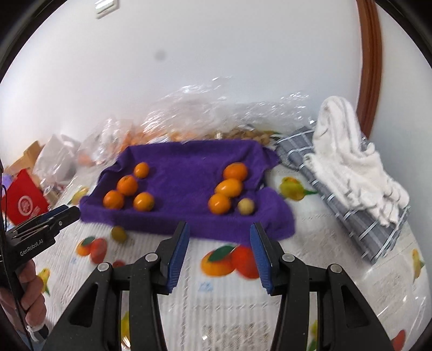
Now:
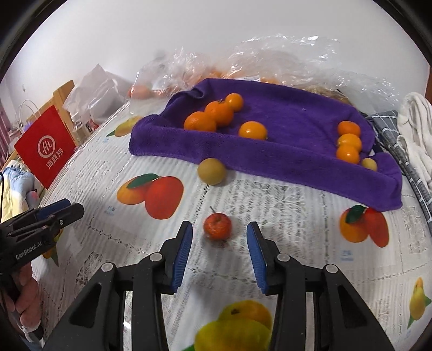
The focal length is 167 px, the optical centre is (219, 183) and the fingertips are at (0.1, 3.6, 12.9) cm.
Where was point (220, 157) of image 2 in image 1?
[123, 224]
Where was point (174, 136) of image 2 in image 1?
[98, 212]
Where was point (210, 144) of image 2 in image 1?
[115, 217]
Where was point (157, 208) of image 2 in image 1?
[96, 259]
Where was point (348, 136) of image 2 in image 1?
[227, 182]
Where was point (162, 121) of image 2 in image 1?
[92, 200]
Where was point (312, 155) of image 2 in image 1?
[180, 216]
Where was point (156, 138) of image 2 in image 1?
[90, 213]
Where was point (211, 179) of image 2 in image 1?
[118, 240]
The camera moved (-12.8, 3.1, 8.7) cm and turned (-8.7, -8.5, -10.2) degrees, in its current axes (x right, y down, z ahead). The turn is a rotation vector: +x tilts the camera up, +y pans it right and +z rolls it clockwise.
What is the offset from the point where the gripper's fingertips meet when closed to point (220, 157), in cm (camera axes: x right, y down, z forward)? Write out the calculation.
Match in image 1: (123, 224)
Lens distortion: too large to triangulate
Estimated depth ≈ 17.3 cm
Right of the camera = (x − centre x) × depth / focal length = (220 − 219) × 17.3 / 167 = 0.1 cm
Down from the camera = (y − centre y) × depth / focal length = (157 − 183) × 17.3 / 167 = -2.7 cm
Offset = (right, down, depth) − fingertips = (0.1, -2.7, 17.3) − (0.1, 3.6, 12.9) = (0.0, -6.3, 4.4) cm
Would the fingertips close on that exact spot? no
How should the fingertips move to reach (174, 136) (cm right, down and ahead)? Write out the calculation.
Match in image 1: (98, 212)
Lens distortion: too large to triangulate
Estimated depth ≈ 17.9 cm
Right of the camera ≈ -5.2 cm
Down from the camera ≈ -5.4 cm
Offset = (right, down, depth) − fingertips = (-5.2, -5.4, 17.9) − (0.1, 3.6, 12.9) = (-5.3, -9.0, 5.0) cm
Would the fingertips close on that exact spot? no
